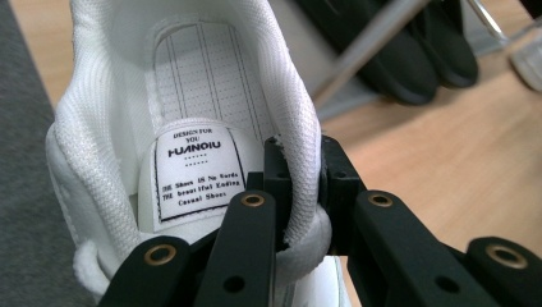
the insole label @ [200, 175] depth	11.3 cm.
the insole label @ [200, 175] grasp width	3.5 cm.
